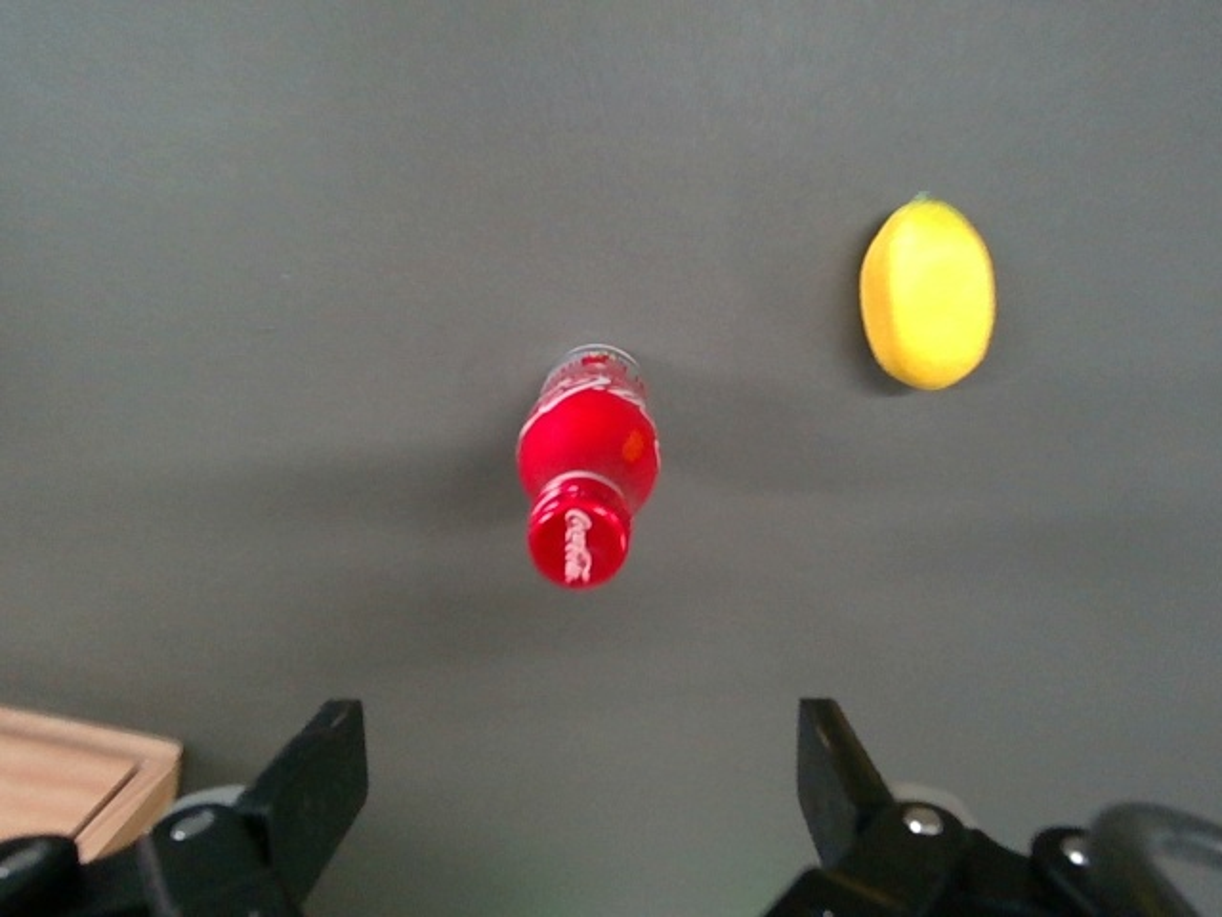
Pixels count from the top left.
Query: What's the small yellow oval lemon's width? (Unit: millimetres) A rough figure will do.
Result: 55 mm
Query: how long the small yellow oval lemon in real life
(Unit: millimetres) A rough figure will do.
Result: 83 mm
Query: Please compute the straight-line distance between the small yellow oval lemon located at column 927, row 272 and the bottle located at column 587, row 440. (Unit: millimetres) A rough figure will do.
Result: 187 mm
